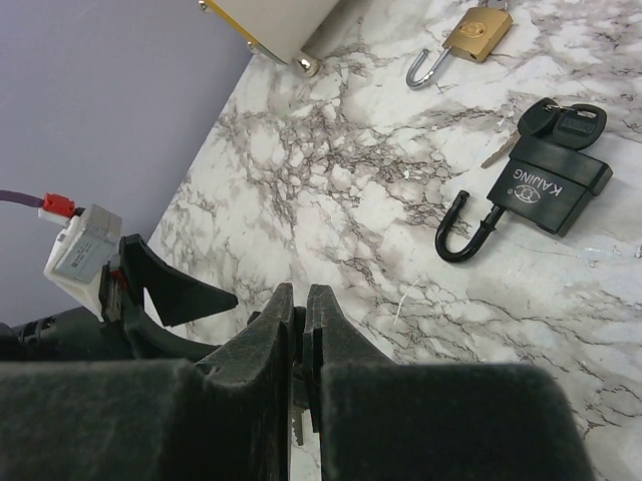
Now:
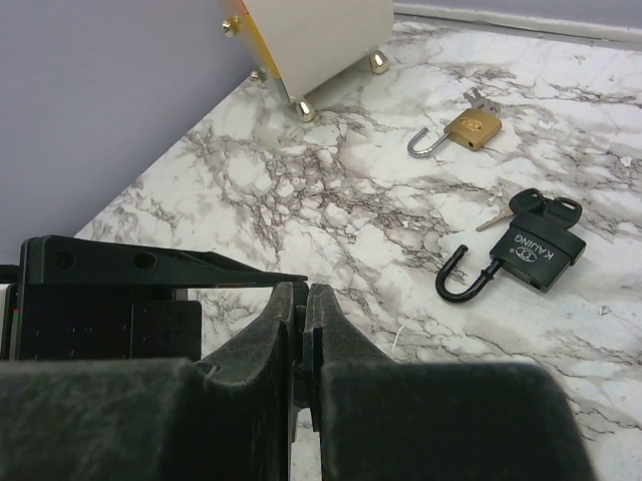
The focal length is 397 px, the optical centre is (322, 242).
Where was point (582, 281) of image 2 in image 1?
[613, 214]
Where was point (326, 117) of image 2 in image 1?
[329, 65]
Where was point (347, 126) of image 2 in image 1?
[348, 70]
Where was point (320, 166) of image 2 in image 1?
[325, 125]
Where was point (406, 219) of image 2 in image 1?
[407, 169]
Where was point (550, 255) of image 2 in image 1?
[557, 189]
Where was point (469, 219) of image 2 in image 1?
[475, 155]
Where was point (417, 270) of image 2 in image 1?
[419, 227]
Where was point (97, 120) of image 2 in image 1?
[138, 130]
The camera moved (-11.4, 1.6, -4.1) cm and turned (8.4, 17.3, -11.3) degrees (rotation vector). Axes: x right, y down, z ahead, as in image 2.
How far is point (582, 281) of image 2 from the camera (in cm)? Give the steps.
Same point in image 1: (613, 214)
Lens distortion: small
Corrected for the turn = (613, 214) rotated by (-8.4, -17.3, 11.3) degrees = (455, 311)
Shift in x = 455 - 582 = -127 px
Pixels from centre = 455 - 322 = 133 px
Depth = (focal length * move right - pixels from centre * move ahead) / shift = (397 * (-11.4) - 133 * (-4.1)) / (-127) = (-4525.8 - (-545.3)) / (-127) = -3980.5 / (-127) = 31.3 cm
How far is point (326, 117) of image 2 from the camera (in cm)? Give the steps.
Same point in image 1: (329, 65)
Lens distortion: small
Corrected for the turn = (329, 65) rotated by (-8.4, -17.3, 11.3) degrees = (238, 120)
Shift in x = 238 - 326 = -88 px
Pixels from centre = 238 - 322 = -84 px
Depth = (focal length * move right - pixels from centre * move ahead) / shift = (397 * (-11.4) - (-84) * (-4.1)) / (-88) = (-4525.8 - 344.4) / (-88) = -4870.2 / (-88) = 55.3 cm
